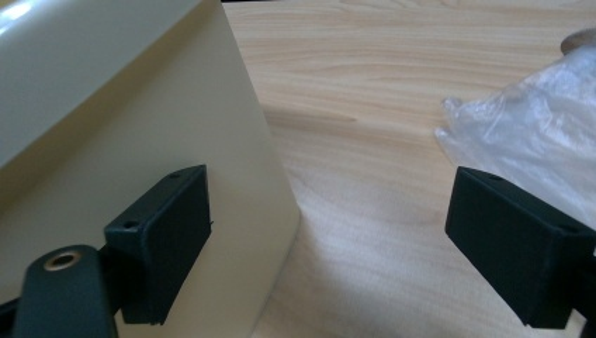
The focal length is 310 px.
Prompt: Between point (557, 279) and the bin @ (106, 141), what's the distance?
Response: It's about 4.1 inches.

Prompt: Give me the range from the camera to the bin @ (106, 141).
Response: Approximately 2.9 inches.

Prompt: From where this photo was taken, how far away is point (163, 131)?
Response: Somewhere near 3.4 inches.

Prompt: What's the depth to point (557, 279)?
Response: It's 2.5 inches away.

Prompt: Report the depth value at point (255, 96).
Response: I'd estimate 5.0 inches.

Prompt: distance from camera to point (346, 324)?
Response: It's roughly 5.6 inches from the lens.

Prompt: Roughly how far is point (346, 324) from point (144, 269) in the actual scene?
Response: Straight line: 4.3 inches.

